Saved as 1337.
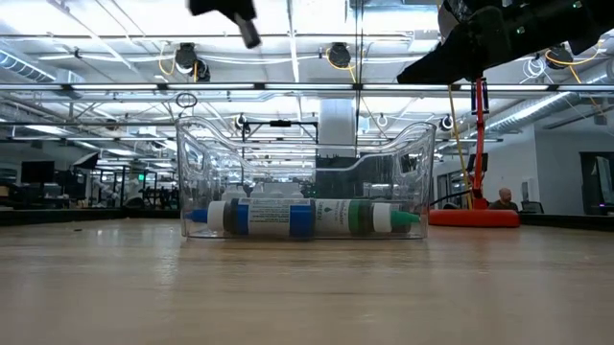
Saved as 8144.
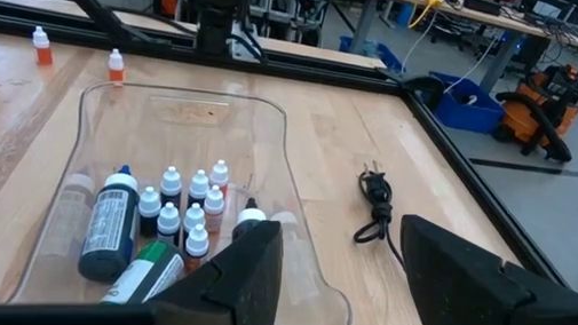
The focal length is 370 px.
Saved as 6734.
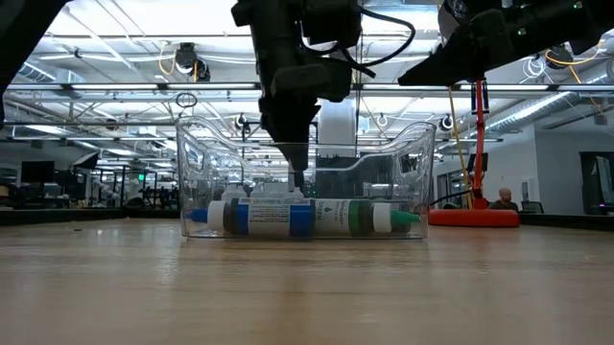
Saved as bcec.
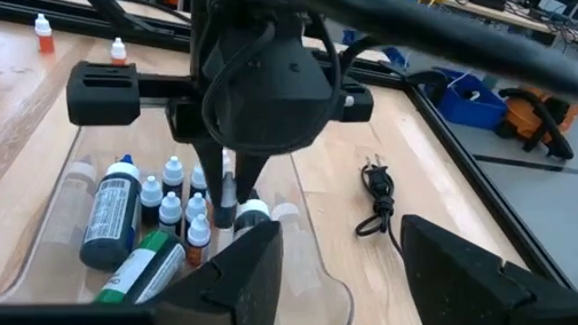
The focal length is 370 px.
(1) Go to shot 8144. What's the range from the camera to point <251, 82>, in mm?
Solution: About 608 mm.
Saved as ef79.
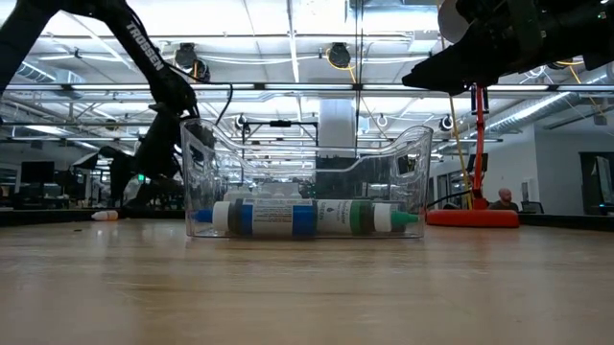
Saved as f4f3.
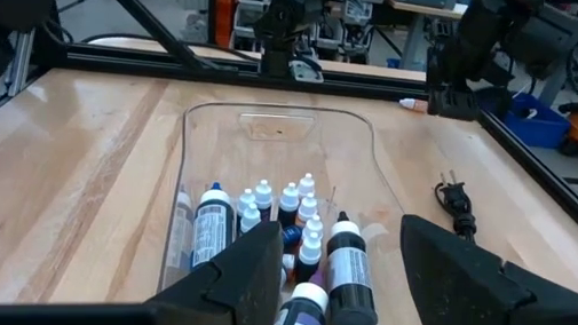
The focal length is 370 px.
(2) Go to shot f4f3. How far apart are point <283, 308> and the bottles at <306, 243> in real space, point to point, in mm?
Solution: About 53 mm.
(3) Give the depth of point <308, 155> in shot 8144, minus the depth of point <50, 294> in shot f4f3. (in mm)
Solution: 208 mm.
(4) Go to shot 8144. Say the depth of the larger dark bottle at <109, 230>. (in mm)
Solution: About 285 mm.
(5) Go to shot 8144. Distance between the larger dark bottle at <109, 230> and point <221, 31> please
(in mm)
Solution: About 414 mm.
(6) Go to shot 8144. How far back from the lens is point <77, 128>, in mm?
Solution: About 419 mm.
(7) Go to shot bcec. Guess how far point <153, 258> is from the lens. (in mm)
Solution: About 266 mm.
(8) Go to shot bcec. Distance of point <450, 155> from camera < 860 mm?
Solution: Yes.
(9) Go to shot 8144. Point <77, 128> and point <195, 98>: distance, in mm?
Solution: About 159 mm.
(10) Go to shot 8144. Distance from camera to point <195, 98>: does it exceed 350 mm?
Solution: Yes.
